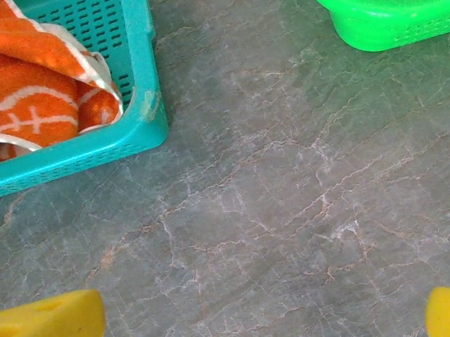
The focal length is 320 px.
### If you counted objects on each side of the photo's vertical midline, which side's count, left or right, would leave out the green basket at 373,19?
left

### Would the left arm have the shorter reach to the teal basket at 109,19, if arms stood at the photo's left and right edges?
yes

